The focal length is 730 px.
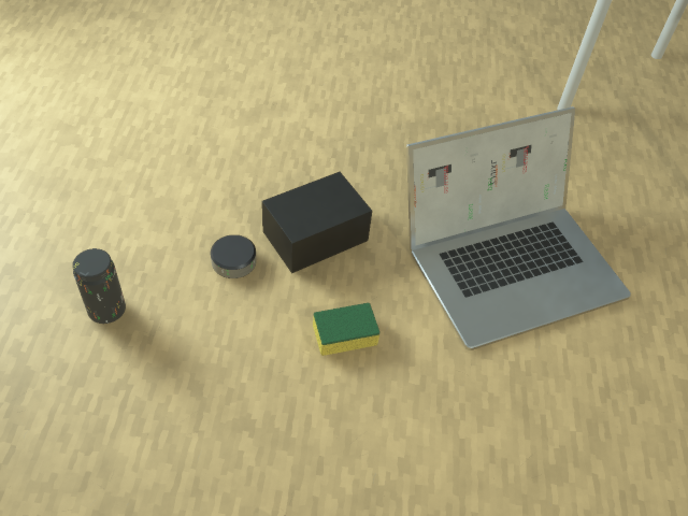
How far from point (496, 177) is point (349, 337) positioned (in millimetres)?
439

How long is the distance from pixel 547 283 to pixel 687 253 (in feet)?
1.071

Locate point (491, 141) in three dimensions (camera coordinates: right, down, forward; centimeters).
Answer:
(27.8, -21.9, 137.2)

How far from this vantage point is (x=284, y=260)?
1.392 meters

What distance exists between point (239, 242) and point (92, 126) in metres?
0.493

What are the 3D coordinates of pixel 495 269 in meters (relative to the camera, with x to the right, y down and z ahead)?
(0.291, 0.022, 1.405)

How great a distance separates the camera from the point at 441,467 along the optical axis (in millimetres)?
1159

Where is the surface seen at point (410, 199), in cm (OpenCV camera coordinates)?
(12.4, -11.0, 136.4)

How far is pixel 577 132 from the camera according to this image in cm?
169.8

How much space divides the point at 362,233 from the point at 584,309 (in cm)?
43.9

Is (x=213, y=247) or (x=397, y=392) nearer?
(x=397, y=392)

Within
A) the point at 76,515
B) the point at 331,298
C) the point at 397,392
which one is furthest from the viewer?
the point at 331,298

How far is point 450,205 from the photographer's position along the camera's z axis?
1.407m

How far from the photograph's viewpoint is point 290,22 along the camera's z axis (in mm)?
1902

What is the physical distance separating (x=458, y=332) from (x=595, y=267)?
32.9 cm

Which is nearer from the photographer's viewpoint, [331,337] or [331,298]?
[331,337]

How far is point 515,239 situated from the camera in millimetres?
1458

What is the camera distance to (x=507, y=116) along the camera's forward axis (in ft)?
5.636

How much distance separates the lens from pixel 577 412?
123.7cm

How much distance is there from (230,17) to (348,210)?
2.650 ft

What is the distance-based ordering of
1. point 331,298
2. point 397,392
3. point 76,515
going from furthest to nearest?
point 331,298 → point 397,392 → point 76,515

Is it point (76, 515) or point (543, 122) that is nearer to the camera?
point (76, 515)

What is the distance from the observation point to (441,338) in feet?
4.308
